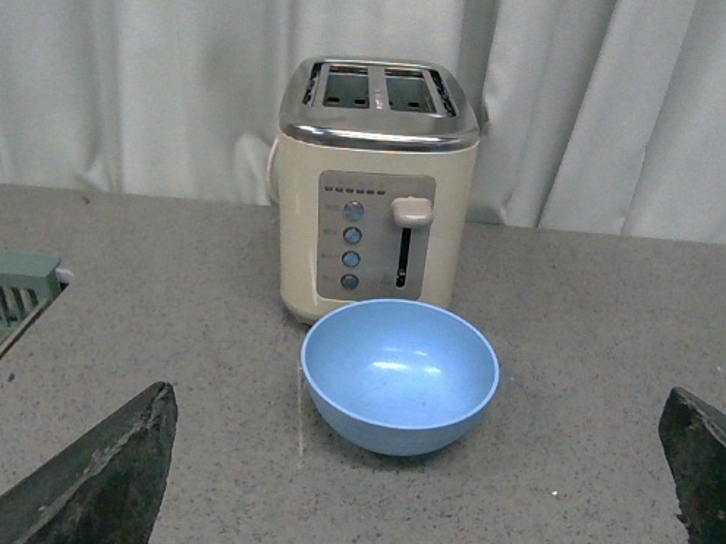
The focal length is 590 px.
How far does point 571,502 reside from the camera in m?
0.37

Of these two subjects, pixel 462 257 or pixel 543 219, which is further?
pixel 543 219

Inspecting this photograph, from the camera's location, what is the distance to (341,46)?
61.7 centimetres

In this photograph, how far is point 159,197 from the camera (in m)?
0.74

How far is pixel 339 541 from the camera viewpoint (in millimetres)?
337

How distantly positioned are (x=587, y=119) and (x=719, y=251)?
0.25 m

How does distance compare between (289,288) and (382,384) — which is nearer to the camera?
(382,384)

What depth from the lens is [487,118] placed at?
63.4cm

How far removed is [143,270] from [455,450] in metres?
0.36

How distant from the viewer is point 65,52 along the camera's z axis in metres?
0.65

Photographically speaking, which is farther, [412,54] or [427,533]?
[412,54]

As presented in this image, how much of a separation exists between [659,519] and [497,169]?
1.360 ft

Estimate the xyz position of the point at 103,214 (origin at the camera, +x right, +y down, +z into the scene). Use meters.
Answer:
(-0.307, -0.067, 0.692)

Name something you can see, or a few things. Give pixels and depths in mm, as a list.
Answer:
- blue bowl [399, 376]: 457 mm

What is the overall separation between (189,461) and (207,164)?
0.42 metres

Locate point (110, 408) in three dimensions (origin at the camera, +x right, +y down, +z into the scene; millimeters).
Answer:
(-184, 100, 420)

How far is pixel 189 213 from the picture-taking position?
27.70 inches

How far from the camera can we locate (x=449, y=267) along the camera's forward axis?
0.48 meters
